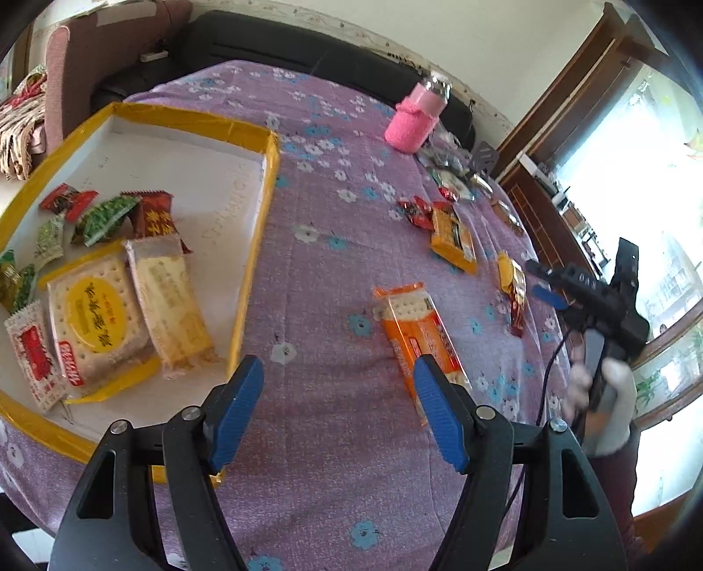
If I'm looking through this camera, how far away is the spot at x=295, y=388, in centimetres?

17.4 cm

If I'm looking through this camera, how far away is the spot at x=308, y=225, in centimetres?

26.3 cm

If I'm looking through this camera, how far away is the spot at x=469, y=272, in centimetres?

34.3 cm

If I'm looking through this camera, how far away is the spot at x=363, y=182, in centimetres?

35.2 cm

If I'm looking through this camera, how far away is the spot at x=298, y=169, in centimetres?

30.8 cm

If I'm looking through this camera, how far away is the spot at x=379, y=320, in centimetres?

23.9 cm

